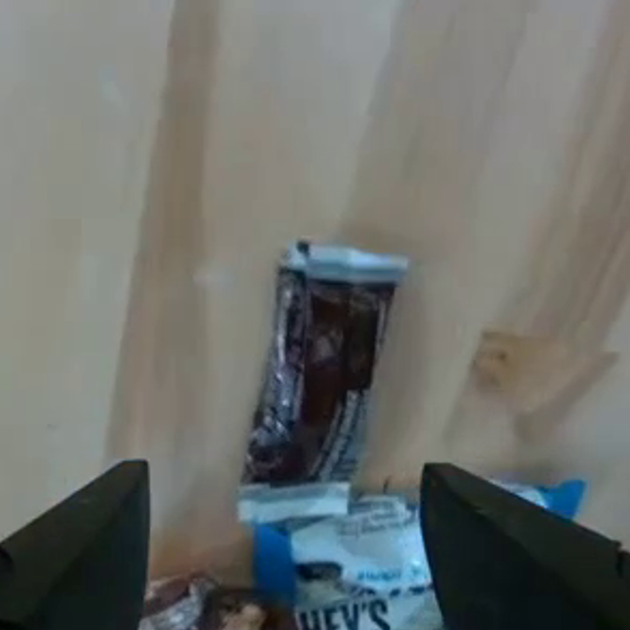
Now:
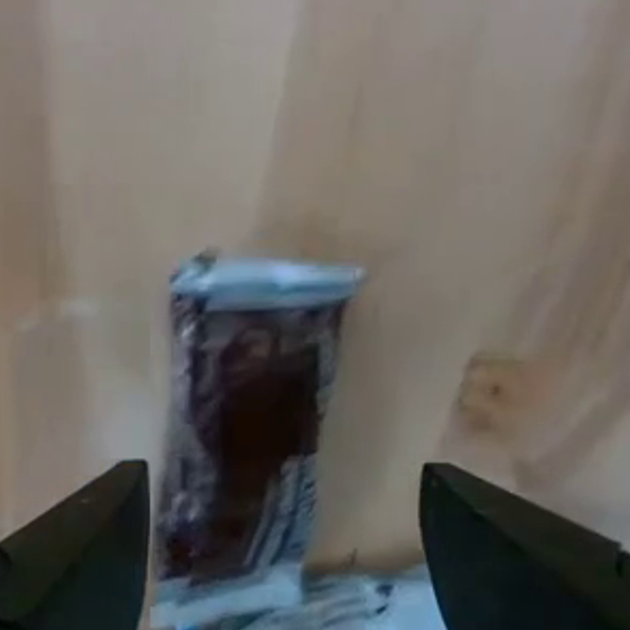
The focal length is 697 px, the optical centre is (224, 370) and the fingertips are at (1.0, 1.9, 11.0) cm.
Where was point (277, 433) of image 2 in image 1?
[343, 372]
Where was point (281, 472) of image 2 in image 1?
[345, 399]
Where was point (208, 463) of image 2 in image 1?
[292, 391]
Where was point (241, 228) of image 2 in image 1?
[329, 223]
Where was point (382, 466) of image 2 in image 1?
[417, 405]
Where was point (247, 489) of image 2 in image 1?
[318, 412]
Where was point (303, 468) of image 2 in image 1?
[361, 397]
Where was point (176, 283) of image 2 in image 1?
[283, 260]
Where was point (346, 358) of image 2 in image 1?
[395, 323]
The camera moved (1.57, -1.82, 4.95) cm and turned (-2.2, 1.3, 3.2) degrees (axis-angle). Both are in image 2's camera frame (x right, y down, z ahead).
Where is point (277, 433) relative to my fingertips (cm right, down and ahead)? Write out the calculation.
Same point in image 1: (343, 372)
Lens distortion: small
Without the rotation = (343, 372) rotated by (2.2, -1.3, -3.2) degrees = (326, 339)
Shift in y = 339 - 433 = -94 px
Pixels from centre = 339 - 370 = -31 px
Depth = (focal length * move down - pixels from centre * move ahead) / shift = (697 * (-1.82) - (-31) * 4.95) / (-94) = (-1268.54 - (-153.45)) / (-94) = -1115.09 / (-94) = 11.9 cm
Right of the camera = (x - centre x) * depth / focal length = (277 - 224) * 11.9 / 697 = 0.9 cm
Down from the camera = (y - centre y) * depth / focal length = (433 - 370) * 11.9 / 697 = 1.1 cm
From the fingertips = (right, down, depth) - fingertips = (0.9, 1.1, 11.9) - (1.0, 1.9, 11.0) = (-0.1, -0.8, 0.9) cm
Between the fingers? maybe
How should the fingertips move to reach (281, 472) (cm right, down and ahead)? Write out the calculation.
Same point in image 1: (345, 399)
Lens distortion: small
Without the rotation = (345, 399) rotated by (2.2, -1.3, -3.2) degrees = (329, 366)
Shift in y = 366 - 472 = -106 px
Pixels from centre = 366 - 370 = -4 px
Depth = (focal length * move down - pixels from centre * move ahead) / shift = (697 * (-1.82) - (-4) * 4.95) / (-106) = (-1268.54 - (-19.8)) / (-106) = -1248.74 / (-106) = 11.8 cm
Right of the camera = (x - centre x) * depth / focal length = (281 - 224) * 11.8 / 697 = 1.0 cm
Down from the camera = (y - centre y) * depth / focal length = (472 - 370) * 11.8 / 697 = 1.7 cm
From the fingertips = (right, down, depth) - fingertips = (1.0, 1.7, 11.8) - (1.0, 1.9, 11.0) = (0.0, -0.2, 0.8) cm
Between the fingers? maybe
